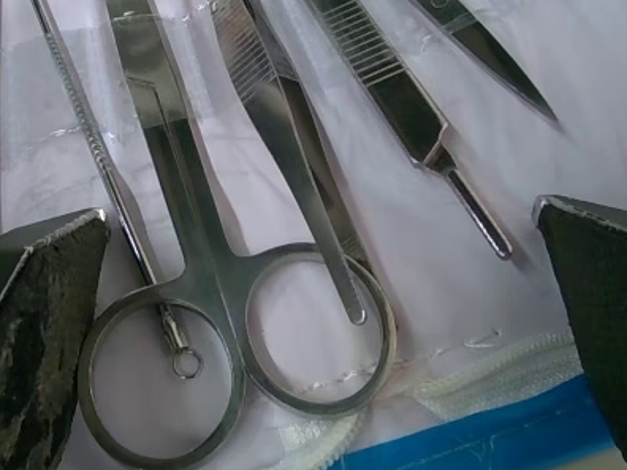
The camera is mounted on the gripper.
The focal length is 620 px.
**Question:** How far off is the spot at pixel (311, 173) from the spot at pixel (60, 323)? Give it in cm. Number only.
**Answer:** 4.6

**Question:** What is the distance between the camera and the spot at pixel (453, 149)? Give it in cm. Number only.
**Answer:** 10.6

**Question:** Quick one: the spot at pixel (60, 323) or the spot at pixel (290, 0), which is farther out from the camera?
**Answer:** spot at pixel (290, 0)

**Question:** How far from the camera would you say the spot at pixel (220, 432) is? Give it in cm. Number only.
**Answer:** 8.6

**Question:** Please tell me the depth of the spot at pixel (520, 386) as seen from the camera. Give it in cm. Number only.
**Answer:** 8.9

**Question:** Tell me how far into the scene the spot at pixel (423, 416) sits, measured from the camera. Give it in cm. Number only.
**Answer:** 8.8

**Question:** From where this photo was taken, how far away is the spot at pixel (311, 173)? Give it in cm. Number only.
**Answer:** 10.5

